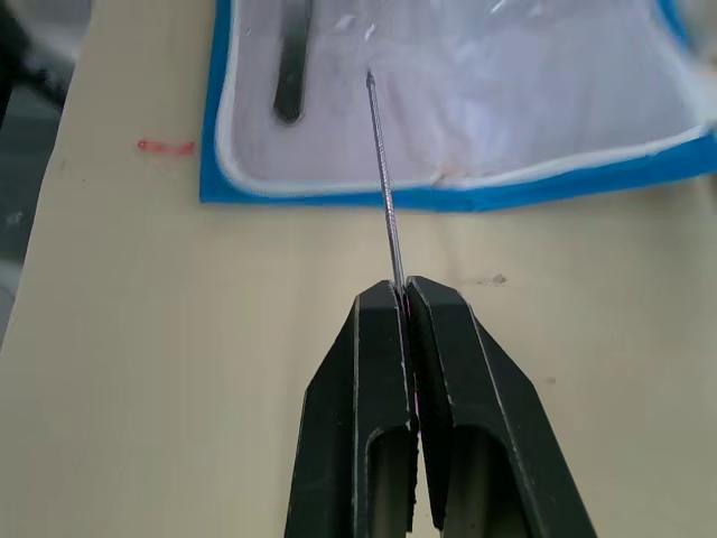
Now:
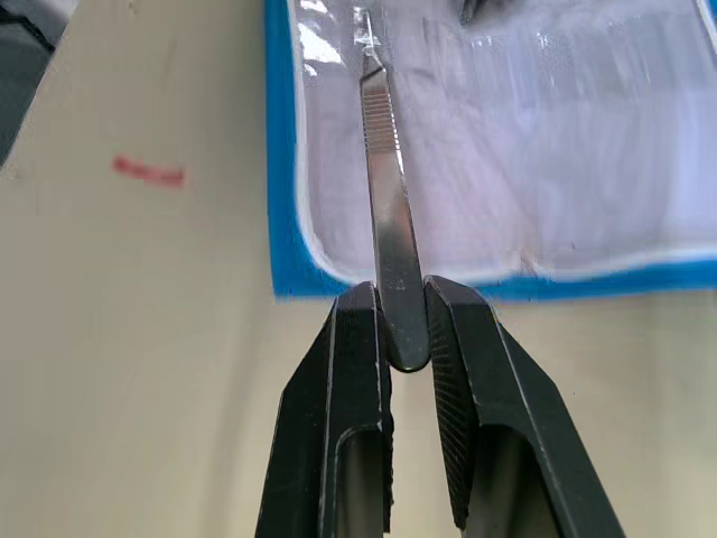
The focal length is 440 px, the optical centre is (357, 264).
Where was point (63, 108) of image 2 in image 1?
[100, 98]
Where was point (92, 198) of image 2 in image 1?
[134, 163]
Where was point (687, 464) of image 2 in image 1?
[697, 307]
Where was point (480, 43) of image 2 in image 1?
out of view
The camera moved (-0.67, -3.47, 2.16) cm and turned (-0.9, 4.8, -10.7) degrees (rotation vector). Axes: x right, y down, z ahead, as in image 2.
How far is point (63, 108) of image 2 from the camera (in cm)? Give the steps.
Same point in image 1: (100, 98)
Lens distortion: small
Without the rotation = (100, 98) rotated by (0.9, -4.8, 10.7) degrees = (85, 30)
Parallax in y = 30 - 108 = -78 px
Pixels from centre = 30 - 264 = -234 px
Depth = (focal length · move down - pixels from centre · move ahead) / parallax = (440 · (-3.47) - (-234) · 2.16) / (-78) = (-1526.8 - (-505.44)) / (-78) = -1021.36 / (-78) = 13.1 cm
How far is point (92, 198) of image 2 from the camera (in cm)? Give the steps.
Same point in image 1: (134, 163)
Lens distortion: small
Without the rotation = (134, 163) rotated by (0.9, -4.8, 10.7) degrees = (110, 106)
Parallax in y = 106 - 198 = -92 px
Pixels from centre = 106 - 264 = -158 px
Depth = (focal length · move down - pixels from centre · move ahead) / parallax = (440 · (-3.47) - (-158) · 2.16) / (-92) = (-1526.8 - (-341.28)) / (-92) = -1185.52 / (-92) = 12.9 cm
